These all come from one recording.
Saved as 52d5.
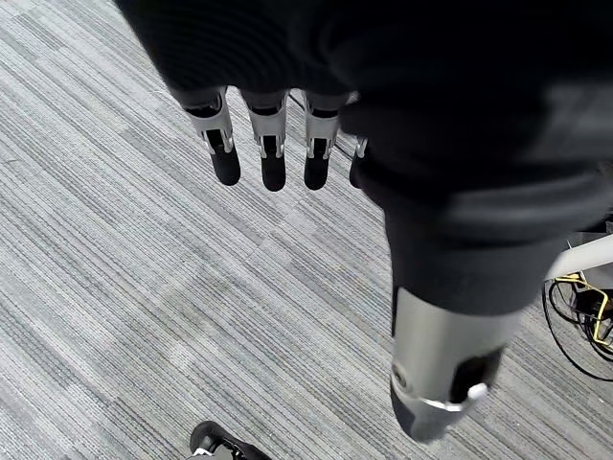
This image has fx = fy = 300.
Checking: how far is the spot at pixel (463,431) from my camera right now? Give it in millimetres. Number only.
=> 586
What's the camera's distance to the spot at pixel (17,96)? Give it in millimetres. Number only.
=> 674
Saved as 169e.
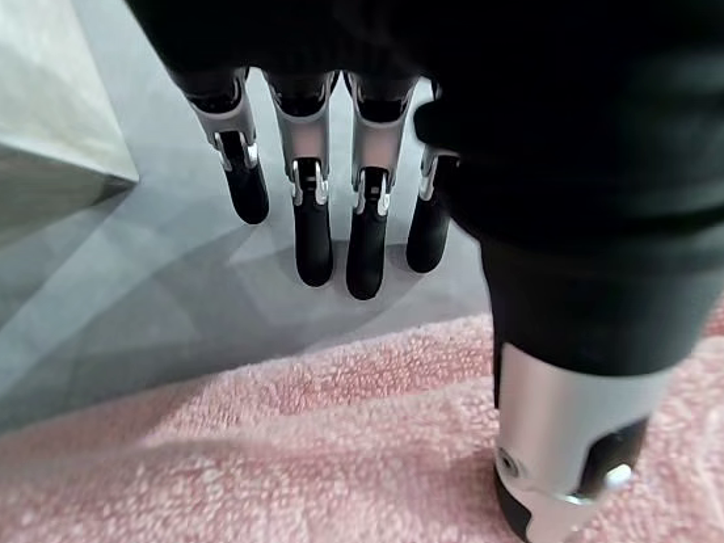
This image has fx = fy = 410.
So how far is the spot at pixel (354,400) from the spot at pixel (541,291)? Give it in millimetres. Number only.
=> 75
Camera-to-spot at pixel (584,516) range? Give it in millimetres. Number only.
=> 85
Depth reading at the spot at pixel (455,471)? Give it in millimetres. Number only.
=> 101
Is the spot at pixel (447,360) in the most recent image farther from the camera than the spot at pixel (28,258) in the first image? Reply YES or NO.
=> NO
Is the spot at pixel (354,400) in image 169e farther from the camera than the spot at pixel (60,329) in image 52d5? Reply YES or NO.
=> NO
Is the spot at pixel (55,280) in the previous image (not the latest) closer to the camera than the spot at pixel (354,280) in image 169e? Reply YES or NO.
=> NO
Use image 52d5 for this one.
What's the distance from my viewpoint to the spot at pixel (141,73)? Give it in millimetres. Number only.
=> 750
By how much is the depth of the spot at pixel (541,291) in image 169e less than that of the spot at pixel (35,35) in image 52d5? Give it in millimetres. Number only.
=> 672
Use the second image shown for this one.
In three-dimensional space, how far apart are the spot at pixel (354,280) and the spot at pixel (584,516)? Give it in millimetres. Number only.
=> 105
